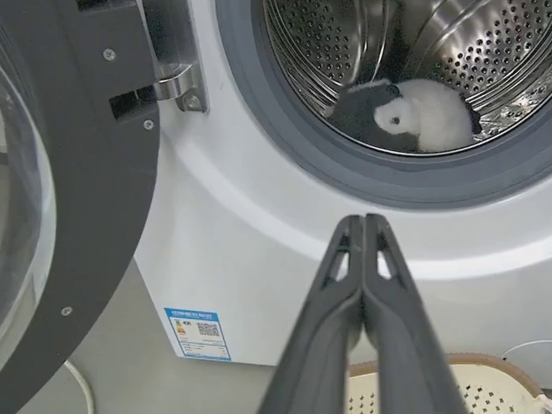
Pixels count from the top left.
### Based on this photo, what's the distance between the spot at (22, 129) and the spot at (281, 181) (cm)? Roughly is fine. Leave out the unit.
21

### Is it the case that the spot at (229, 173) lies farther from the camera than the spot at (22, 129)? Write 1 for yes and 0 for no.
1

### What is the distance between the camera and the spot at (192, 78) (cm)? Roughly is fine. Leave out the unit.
36

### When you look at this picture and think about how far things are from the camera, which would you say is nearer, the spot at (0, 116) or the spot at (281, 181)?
spot at (0, 116)

